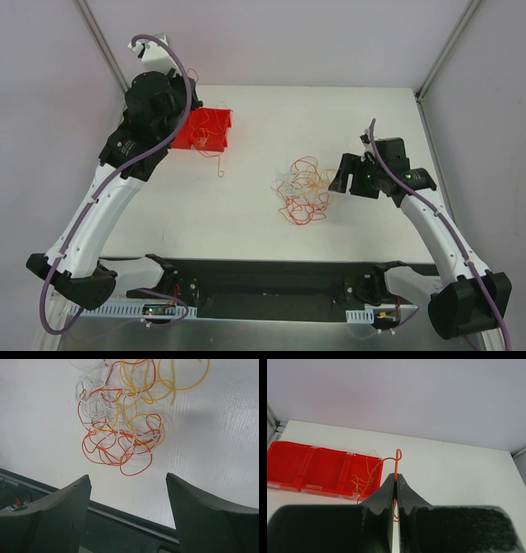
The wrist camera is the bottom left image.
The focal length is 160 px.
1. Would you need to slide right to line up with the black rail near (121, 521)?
No
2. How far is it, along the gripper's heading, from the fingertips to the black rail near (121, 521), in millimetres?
37
